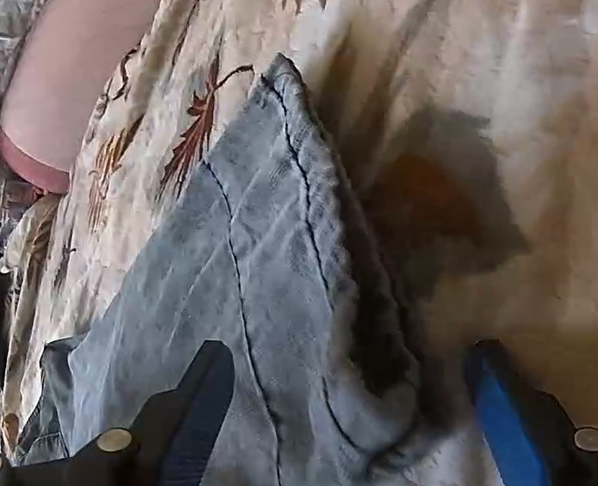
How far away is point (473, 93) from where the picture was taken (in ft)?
0.433

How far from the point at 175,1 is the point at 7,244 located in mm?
716

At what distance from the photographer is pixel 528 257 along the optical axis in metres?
0.107

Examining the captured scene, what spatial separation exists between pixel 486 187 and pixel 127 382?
235mm

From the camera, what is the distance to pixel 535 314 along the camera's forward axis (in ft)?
0.336

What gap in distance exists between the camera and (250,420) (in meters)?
0.162

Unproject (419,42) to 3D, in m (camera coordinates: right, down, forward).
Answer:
(0.044, -0.074, 0.157)

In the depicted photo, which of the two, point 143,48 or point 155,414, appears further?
point 143,48

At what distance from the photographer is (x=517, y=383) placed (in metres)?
0.089

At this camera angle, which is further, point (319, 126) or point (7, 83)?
point (7, 83)

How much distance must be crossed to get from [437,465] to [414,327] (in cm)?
4.1

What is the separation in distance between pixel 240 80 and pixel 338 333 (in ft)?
0.643

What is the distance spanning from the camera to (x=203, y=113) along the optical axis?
31.2cm

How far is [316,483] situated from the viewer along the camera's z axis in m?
0.134

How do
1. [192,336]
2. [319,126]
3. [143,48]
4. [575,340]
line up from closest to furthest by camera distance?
[575,340] < [319,126] < [192,336] < [143,48]

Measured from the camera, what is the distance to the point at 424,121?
0.146m

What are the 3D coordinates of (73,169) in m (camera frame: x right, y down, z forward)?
(-0.368, -0.114, 0.687)

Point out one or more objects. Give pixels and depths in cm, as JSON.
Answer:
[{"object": "pants", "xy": [260, 298], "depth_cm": 16.8}]
